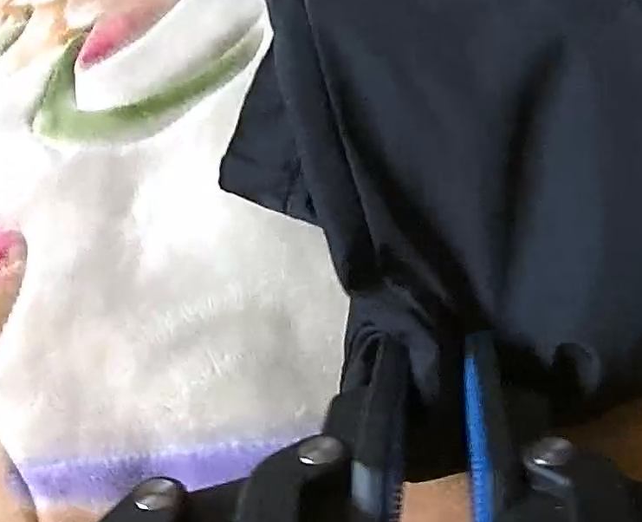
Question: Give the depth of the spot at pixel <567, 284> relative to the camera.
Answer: Approx. 10.9 centimetres.

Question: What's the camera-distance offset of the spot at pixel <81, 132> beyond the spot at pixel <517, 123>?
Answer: Approx. 6.1 centimetres.

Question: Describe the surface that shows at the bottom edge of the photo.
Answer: A brown surface shows at the bottom edge of the photo.

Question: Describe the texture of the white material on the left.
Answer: soft and fuzzy

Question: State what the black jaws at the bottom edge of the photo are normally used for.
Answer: gripping and holding things

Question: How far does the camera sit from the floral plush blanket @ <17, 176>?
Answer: Approx. 18.2 centimetres.

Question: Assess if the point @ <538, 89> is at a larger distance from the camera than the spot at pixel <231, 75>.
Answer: Nope.

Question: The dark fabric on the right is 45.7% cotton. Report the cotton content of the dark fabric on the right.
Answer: The dark fabric on the right is 45.7% cotton.

